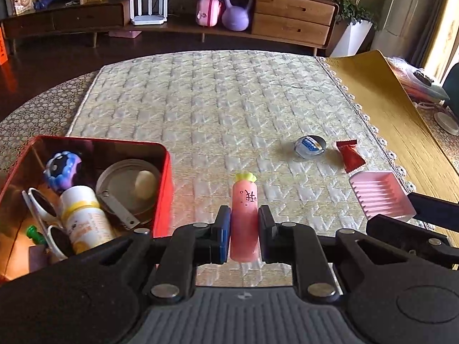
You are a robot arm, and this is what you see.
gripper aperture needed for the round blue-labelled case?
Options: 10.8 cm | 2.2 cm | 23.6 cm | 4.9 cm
4.9 cm
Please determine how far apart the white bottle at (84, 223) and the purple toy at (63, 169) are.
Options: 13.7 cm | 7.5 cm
7.5 cm
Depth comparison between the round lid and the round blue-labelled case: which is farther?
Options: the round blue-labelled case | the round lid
the round blue-labelled case
